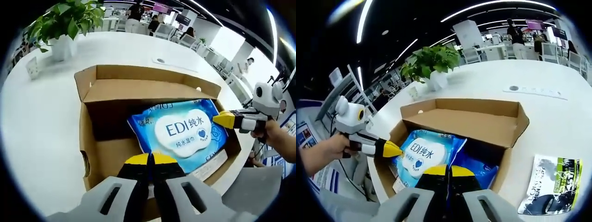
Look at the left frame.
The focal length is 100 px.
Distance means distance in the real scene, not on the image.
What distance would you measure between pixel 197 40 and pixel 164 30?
1.83 m

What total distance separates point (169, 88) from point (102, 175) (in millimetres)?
222

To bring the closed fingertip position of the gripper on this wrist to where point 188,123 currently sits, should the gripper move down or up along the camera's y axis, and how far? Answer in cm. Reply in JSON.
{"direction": "up", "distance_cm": 2.9}

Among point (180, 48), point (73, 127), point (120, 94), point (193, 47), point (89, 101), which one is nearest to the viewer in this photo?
point (89, 101)

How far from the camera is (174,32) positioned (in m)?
2.79

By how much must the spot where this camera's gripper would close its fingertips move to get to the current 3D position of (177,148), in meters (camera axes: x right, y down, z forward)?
(0.039, 0.003, 0.003)

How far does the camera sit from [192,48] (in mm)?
3091

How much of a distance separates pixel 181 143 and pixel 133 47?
53.5cm

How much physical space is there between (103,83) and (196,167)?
23.9 centimetres

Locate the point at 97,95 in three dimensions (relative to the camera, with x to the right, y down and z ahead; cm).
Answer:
(-7.9, -2.1, 12.7)

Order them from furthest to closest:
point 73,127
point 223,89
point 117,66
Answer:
1. point 223,89
2. point 117,66
3. point 73,127

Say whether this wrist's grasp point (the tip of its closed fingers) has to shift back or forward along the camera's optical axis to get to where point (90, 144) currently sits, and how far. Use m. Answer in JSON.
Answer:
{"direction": "back", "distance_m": 0.020}

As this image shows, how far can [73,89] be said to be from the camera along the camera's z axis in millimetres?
208

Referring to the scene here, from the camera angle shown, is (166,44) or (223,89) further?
(166,44)

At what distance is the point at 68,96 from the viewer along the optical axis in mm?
190

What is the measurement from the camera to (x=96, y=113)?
125 mm

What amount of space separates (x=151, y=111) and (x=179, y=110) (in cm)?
4.9

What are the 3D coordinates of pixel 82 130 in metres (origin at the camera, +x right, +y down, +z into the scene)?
(-0.076, 0.022, 0.087)

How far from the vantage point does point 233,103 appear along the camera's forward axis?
47.7 centimetres

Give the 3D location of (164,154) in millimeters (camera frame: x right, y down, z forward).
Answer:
(18, 59, 121)

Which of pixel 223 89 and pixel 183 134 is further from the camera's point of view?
pixel 223 89

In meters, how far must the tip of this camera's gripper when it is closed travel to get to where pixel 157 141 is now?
0.01

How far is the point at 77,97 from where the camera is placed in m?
0.20

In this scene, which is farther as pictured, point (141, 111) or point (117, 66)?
point (117, 66)

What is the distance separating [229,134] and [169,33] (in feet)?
9.32

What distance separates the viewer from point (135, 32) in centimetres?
200.1

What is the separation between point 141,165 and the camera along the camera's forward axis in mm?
77
